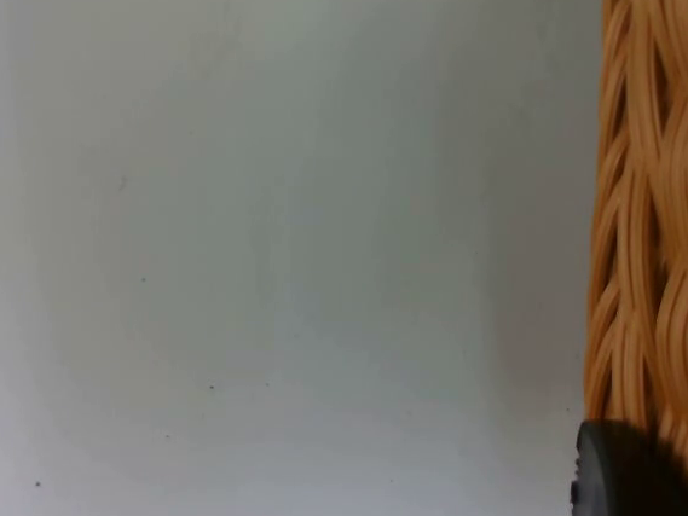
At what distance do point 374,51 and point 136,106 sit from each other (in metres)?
0.085

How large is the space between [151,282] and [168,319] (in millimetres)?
13

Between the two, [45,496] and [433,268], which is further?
[433,268]

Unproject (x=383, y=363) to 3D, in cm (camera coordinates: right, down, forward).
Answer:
(1.4, 3.8, 26.3)

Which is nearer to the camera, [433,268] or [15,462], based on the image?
[15,462]

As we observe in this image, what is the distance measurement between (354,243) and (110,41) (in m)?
0.100

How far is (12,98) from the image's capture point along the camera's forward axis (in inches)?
8.62

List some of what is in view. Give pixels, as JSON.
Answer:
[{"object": "rim weave", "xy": [676, 206]}]

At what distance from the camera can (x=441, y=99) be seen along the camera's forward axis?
0.894 feet

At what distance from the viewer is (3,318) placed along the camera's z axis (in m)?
0.217

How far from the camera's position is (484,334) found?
0.279m

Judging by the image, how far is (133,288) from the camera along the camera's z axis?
23.1cm

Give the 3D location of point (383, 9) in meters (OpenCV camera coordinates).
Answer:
(0.014, -0.088, 0.264)

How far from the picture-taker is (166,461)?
234mm

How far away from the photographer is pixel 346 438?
257 mm

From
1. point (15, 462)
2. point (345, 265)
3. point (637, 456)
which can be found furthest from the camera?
point (345, 265)

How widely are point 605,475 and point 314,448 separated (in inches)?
5.76

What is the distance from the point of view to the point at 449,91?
27.4 cm
